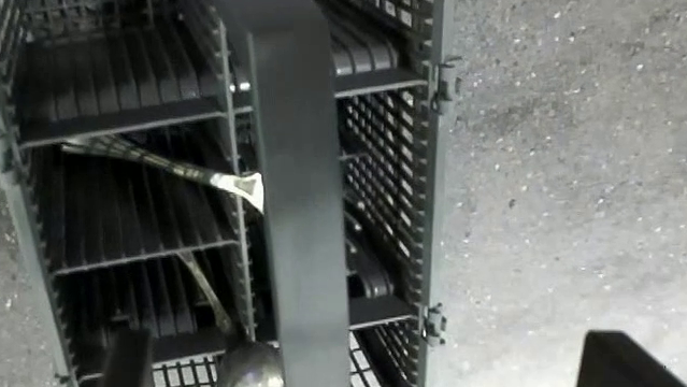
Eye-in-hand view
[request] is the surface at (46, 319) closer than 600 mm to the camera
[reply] Yes
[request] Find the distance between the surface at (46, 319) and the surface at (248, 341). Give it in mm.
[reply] 77 mm
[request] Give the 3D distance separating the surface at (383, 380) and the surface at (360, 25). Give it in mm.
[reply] 158 mm
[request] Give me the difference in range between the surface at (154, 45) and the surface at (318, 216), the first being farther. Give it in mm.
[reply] 132 mm
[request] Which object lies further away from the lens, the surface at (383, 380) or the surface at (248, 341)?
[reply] The surface at (383, 380)
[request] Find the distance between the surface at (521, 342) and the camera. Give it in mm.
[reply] 510 mm
